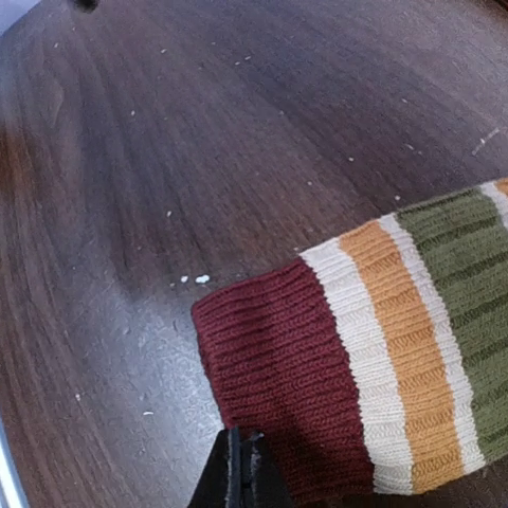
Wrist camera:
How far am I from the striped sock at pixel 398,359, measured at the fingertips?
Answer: 5 centimetres
